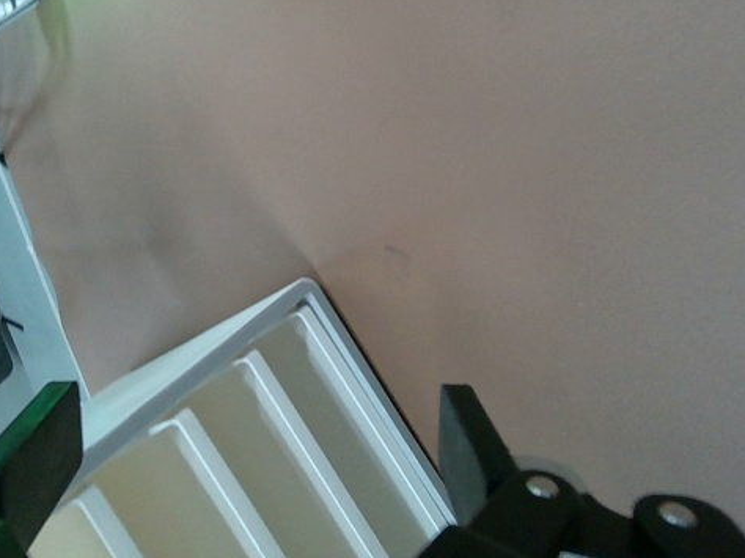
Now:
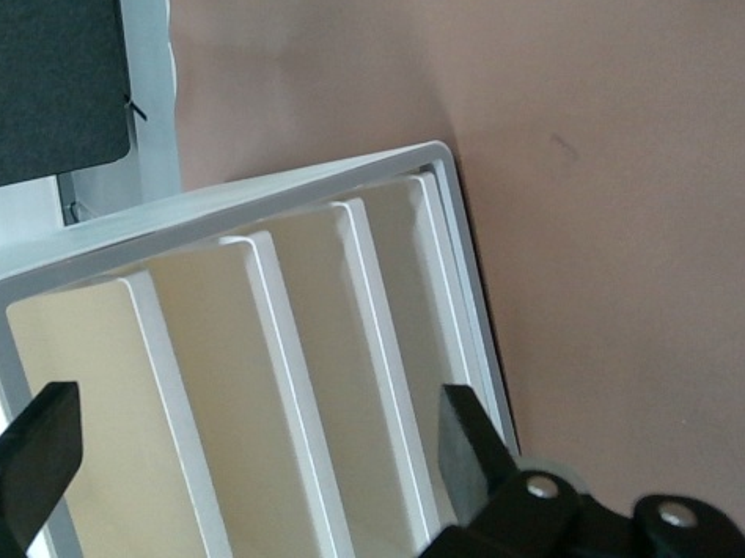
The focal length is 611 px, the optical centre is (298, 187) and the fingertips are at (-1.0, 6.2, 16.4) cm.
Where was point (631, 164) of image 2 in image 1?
[448, 252]
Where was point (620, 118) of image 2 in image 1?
[427, 221]
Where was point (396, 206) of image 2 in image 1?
[288, 344]
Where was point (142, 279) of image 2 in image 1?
[92, 495]
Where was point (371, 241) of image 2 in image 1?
[277, 381]
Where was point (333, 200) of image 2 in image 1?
[235, 359]
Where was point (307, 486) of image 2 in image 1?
out of view
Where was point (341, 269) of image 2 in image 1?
[261, 415]
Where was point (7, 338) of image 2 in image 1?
out of view
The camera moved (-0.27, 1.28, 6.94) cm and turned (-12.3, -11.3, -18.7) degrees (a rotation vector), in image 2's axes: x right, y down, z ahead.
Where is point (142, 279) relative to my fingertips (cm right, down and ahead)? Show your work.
Same point in image 1: (92, 495)
Lens distortion: small, but the shift is too small to rely on once the turn is undone
Depth ≈ 28.6 cm
Right of the camera = (x − centre x) × depth / focal length = (142 − 298) × 28.6 / 611 = -7.3 cm
Down from the camera = (y − centre y) × depth / focal length = (279 − 187) × 28.6 / 611 = 4.3 cm
Offset = (right, down, depth) − fingertips = (-7.3, 4.3, 28.6) − (-1.0, 6.2, 16.4) = (-6.3, -1.9, 12.2) cm
Would closing now pinch that exact spot? no
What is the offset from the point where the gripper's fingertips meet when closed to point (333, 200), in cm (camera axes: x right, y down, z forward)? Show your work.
Same point in image 1: (235, 359)
Lens distortion: small
With the camera's turn undone = (235, 359) rotated by (12.3, 11.3, 18.7) degrees = (325, 216)
Shift in y = 216 − 200 = 16 px
Pixels from centre = 216 − 187 = 29 px
Depth = (focal length × move down − pixels from centre × move ahead) / shift = (611 × 1.28 − 29 × 6.94) / 16 = (782.08 − 201.26) / 16 = 580.82 / 16 = 36.3 cm
Right of the camera = (x − centre x) × depth / focal length = (333 − 298) × 36.3 / 611 = 2.1 cm
Down from the camera = (y − centre y) × depth / focal length = (200 − 187) × 36.3 / 611 = 0.8 cm
Offset = (right, down, depth) − fingertips = (2.1, 0.8, 36.3) − (-1.0, 6.2, 16.4) = (3.1, -5.4, 19.9) cm
Would closing now pinch that exact spot? no
